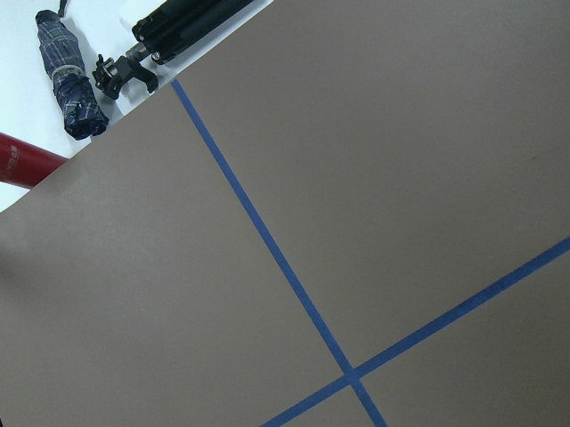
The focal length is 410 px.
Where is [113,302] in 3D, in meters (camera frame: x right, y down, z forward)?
(-0.201, 0.102, 0.484)

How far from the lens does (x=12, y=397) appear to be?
0.501 m

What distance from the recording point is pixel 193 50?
2.025ft

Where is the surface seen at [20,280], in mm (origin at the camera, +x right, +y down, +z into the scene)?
(-337, 82, 526)

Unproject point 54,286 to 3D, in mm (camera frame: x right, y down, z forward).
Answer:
(-285, 88, 510)

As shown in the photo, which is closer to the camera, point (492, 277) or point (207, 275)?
point (492, 277)

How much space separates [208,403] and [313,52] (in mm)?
398

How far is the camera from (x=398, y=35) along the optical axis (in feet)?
1.456

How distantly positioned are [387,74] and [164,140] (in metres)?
0.269

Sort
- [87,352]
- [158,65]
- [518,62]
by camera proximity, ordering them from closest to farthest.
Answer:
[518,62] < [87,352] < [158,65]

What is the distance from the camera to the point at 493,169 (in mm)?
396

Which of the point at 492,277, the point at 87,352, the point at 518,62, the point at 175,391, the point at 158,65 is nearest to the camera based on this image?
the point at 492,277

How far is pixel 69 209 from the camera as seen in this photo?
0.523 metres

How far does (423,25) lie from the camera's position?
17.24 inches

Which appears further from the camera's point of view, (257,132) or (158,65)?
(158,65)

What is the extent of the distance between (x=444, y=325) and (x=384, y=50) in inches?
11.40

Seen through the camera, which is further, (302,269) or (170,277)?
(170,277)

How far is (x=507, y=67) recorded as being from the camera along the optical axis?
1.338 ft

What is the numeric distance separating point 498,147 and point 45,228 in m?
0.533

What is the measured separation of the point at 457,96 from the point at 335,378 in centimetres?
30.6

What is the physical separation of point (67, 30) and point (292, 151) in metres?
0.475

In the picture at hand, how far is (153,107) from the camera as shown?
1.682 ft

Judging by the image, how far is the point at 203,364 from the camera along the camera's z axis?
0.443 meters
